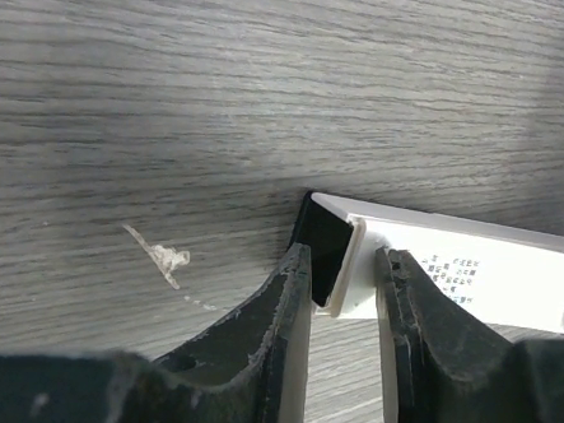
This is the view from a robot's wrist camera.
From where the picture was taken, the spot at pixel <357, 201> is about 165 mm away.
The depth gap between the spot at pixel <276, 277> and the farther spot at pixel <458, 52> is 49 mm.
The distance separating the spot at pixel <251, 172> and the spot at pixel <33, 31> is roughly 59 mm.
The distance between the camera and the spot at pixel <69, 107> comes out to 122 mm.
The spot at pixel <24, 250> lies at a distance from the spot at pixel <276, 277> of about 56 mm.
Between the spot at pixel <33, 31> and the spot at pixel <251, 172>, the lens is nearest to the spot at pixel <33, 31>.
